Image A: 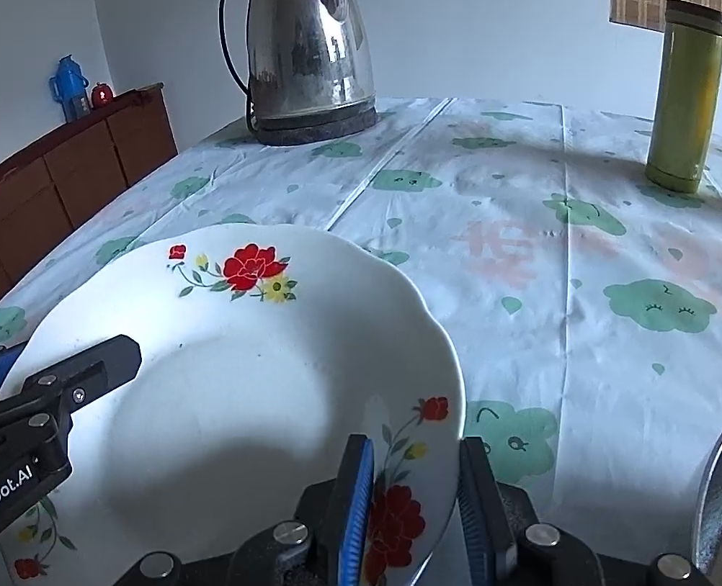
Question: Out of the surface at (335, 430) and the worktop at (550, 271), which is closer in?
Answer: The surface at (335, 430).

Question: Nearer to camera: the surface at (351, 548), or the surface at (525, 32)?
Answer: The surface at (351, 548).

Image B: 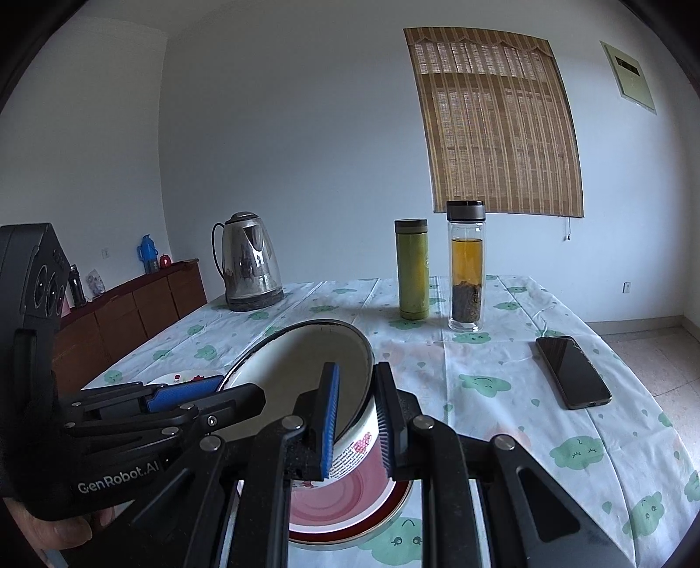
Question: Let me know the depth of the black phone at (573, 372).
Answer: 0.258 m.

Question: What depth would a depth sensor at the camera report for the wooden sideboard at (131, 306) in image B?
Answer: 1.547 m.

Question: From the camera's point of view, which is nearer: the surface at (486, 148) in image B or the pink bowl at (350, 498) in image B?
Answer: The pink bowl at (350, 498) in image B.

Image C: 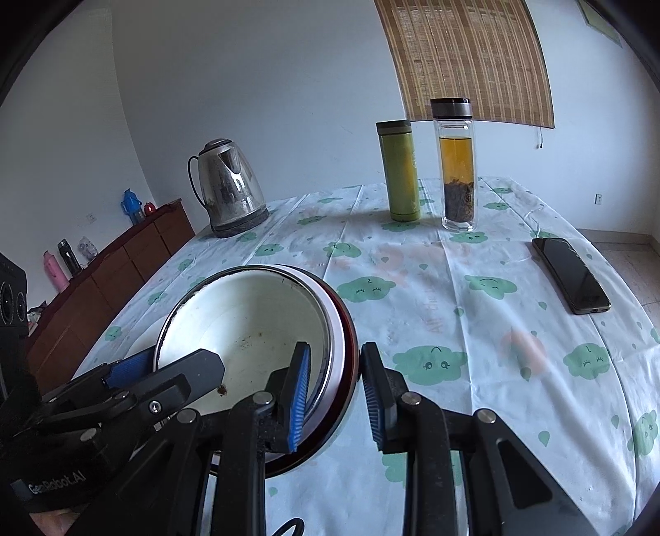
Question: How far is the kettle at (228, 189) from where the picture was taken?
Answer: 0.552 m.

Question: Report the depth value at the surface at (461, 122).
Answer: 0.274 m.

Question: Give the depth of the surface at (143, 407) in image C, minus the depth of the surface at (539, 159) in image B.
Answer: -1.244 m.

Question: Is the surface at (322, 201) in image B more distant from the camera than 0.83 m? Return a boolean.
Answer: True

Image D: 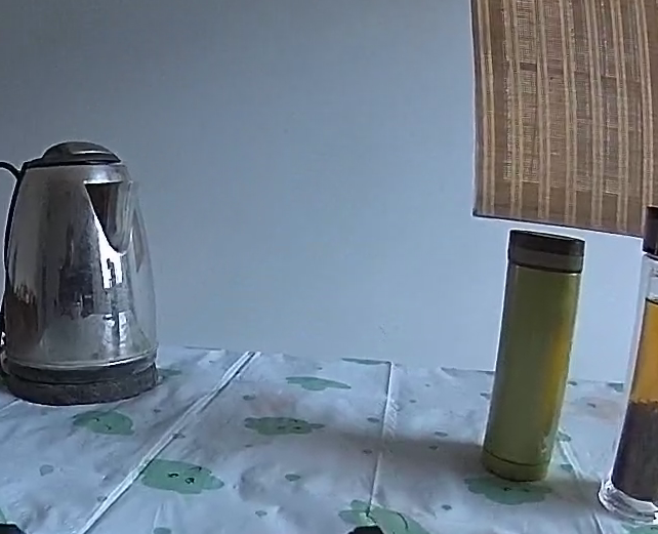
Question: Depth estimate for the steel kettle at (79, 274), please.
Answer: 0.555 m.

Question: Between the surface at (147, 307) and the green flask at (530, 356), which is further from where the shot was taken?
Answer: The surface at (147, 307).

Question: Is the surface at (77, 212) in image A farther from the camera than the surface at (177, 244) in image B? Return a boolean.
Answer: False

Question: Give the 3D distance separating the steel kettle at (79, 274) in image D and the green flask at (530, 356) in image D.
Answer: 0.401 m.

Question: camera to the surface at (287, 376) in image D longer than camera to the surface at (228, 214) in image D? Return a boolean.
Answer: False

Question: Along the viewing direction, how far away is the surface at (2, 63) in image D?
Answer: 1.828 m.

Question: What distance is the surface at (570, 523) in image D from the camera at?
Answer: 0.391 m.

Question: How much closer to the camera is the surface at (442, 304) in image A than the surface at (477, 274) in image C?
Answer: 0.047 m.

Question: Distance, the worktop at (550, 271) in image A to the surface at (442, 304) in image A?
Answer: 0.072 m.

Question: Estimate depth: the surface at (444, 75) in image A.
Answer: 1.558 m.

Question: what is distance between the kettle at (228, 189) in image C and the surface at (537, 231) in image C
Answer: 0.660 m.

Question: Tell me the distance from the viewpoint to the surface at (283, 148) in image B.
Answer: 1.691 m.

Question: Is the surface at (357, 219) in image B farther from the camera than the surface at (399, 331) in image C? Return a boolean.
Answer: True

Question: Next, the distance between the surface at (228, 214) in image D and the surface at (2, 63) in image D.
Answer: 0.942 m.

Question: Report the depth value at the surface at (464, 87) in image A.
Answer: 1.558 m.

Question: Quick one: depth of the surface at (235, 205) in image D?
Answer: 1.808 m.

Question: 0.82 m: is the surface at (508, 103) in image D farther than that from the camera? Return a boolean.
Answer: True

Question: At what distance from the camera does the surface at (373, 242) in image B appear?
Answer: 1.794 m.

